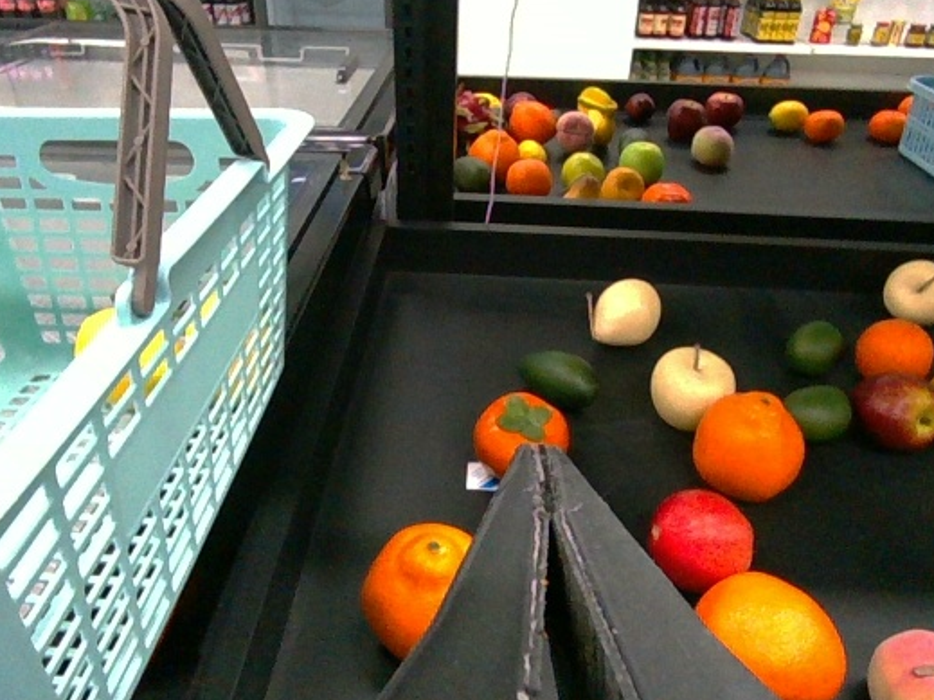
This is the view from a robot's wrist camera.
Prompt: I need to know which of the teal basket at <9, 254> and the tangerine at <749, 445> is farther from the camera. Return JSON.
Response: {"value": "tangerine"}

Prompt: The tangerine at <749, 445>: how wide? (Unit: millimetres) Return JSON.
Response: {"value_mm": 95}

Prompt: which one closer to camera, the lemon at <789, 112> or the red fruit at <700, 542>? Return JSON.
Response: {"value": "red fruit"}

